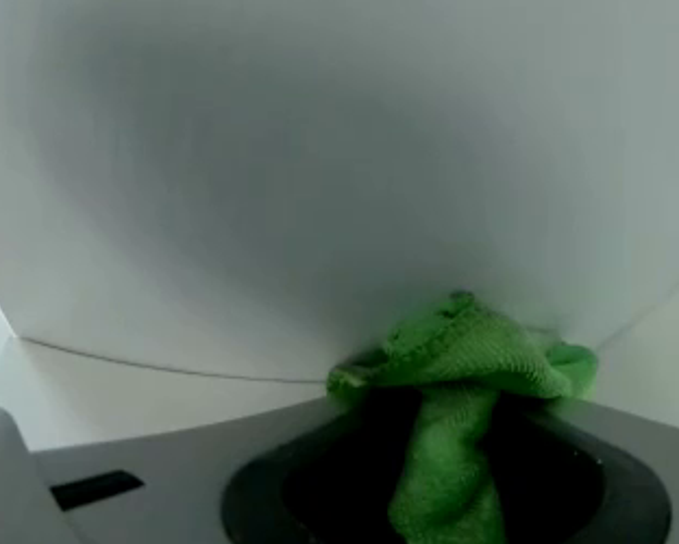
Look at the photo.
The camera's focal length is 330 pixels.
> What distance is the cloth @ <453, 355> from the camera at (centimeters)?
9.0 cm.
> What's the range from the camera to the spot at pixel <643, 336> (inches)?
4.7 in.
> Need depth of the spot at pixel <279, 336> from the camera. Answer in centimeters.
10.0 cm.
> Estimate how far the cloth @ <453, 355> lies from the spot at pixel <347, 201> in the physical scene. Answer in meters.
0.055 m.
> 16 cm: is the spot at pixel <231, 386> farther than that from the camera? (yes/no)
No.
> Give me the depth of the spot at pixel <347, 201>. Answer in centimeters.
6.3 cm.
